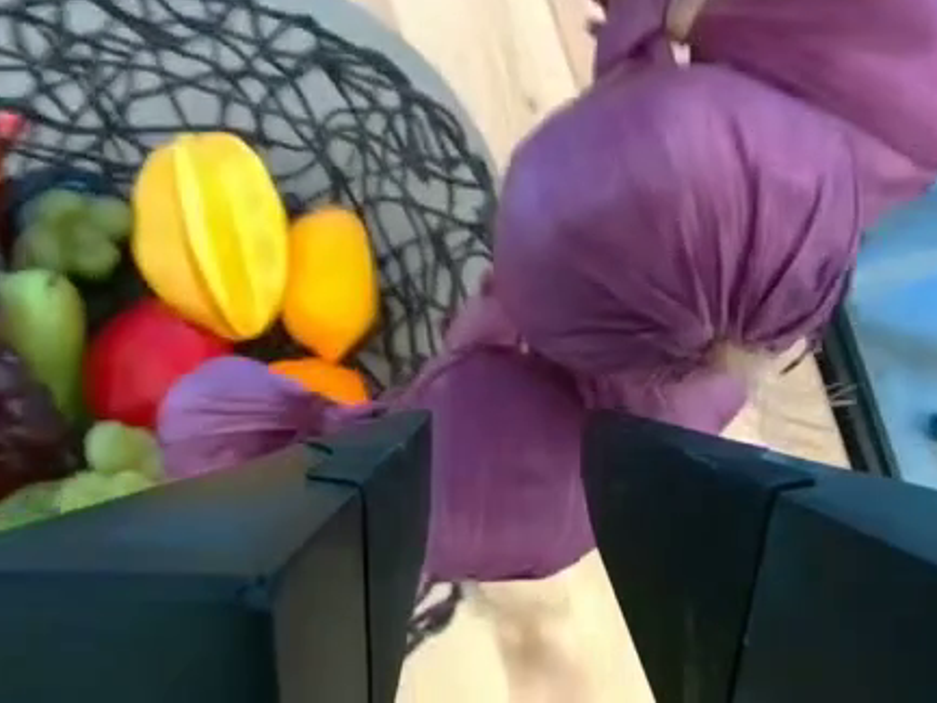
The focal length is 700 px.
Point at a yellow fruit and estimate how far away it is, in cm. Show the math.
Pixel: (334, 284)
Opposite edges: (330, 208), (330, 360)
Apparent size = 360 − 208 = 152 px
True size ≈ 7.6 cm
Distance = focal length × true size ÷ apparent size = 700 × 7.6 ÷ 152 = 35.0 cm
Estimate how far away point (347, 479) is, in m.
0.066
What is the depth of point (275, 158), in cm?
38.2
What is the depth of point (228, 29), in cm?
31.1
